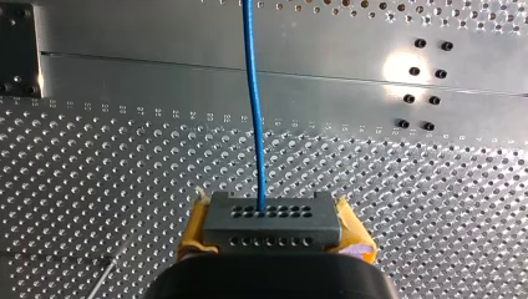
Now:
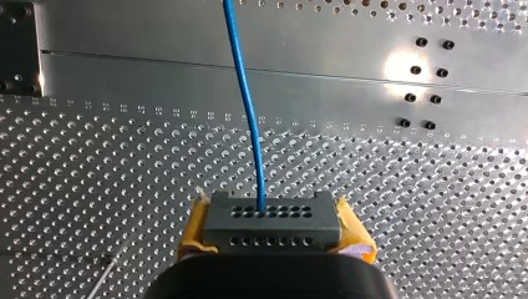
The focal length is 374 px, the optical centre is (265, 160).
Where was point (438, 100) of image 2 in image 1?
[437, 101]
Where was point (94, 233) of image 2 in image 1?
[93, 234]
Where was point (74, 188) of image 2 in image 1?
[73, 190]
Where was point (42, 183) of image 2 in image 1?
[42, 185]
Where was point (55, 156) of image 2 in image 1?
[54, 157]
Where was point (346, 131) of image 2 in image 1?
[345, 132]
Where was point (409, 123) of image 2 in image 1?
[407, 125]
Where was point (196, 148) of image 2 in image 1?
[195, 150]
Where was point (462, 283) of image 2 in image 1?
[461, 284]
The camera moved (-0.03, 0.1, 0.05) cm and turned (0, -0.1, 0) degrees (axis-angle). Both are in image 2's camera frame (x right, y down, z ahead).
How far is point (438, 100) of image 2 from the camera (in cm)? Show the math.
Same point in image 1: (437, 101)
Lens distortion: small
Without the rotation = (437, 101) rotated by (0, 0.1, 0) degrees = (438, 101)
Parallax in y = 101 - 100 = 1 px, too small to triangulate
Depth by eye ≈ 43.0 cm
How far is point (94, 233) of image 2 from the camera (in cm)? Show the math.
Same point in image 1: (93, 234)
Lens distortion: small
Without the rotation = (93, 234) rotated by (0, 0.1, 0) degrees = (94, 234)
Parallax in y = 234 - 233 = 1 px, too small to triangulate
Depth by eye ≈ 48.5 cm
